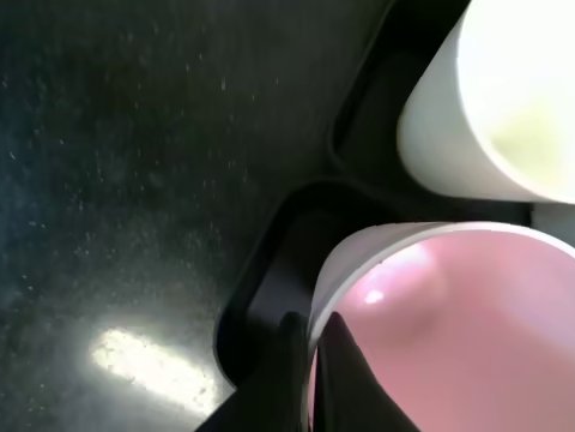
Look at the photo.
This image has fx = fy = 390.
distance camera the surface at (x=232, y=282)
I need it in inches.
7.0 in
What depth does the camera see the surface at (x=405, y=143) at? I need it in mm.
170 mm
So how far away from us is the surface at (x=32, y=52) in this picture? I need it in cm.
18.0 cm
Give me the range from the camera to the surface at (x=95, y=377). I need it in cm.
17.0 cm
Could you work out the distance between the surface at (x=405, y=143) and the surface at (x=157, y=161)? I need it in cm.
11.3 cm
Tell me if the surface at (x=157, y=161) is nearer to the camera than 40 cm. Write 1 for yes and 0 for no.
1
